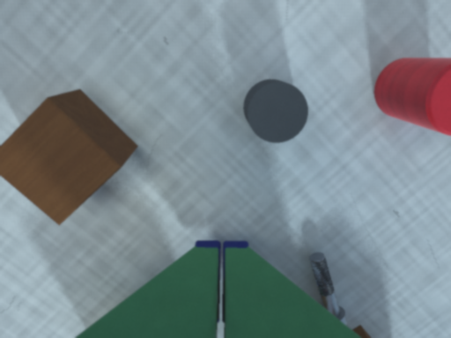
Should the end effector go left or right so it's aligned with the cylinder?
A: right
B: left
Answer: A
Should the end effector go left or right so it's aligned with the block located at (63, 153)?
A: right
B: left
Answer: B
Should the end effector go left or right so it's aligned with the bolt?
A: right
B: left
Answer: A
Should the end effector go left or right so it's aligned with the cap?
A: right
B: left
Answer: A
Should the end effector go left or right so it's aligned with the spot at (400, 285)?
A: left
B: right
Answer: B
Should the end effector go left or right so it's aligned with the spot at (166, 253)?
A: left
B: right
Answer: A
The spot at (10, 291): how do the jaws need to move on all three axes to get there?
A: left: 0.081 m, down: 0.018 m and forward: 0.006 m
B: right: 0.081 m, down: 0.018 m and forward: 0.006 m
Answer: A
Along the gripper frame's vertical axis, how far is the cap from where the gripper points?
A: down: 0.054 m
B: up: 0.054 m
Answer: B
